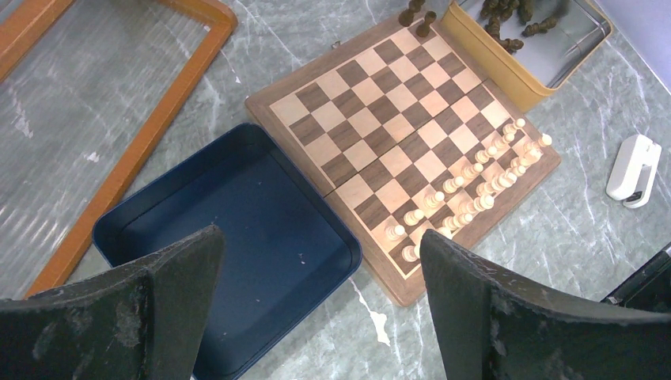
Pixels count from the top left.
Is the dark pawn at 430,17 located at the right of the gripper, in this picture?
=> yes
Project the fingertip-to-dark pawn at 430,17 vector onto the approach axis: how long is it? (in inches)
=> about 15.5 in
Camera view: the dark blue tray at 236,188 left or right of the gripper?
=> left
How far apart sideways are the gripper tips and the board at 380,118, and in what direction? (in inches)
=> right 2.3 in
